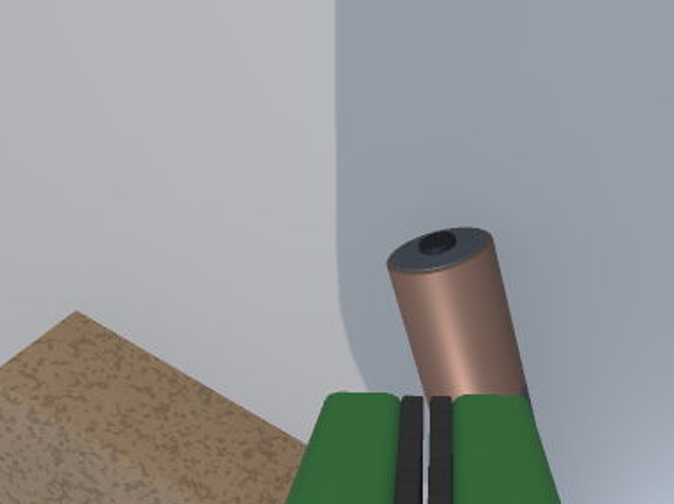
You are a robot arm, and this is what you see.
To grasp the surface at [315, 179], the jaws have to slide left.
Moving straight along its axis, the tool tip reaches the level of the surface at [315, 179] after four centimetres.
From the fingertips, the distance to the battery comes to two centimetres.
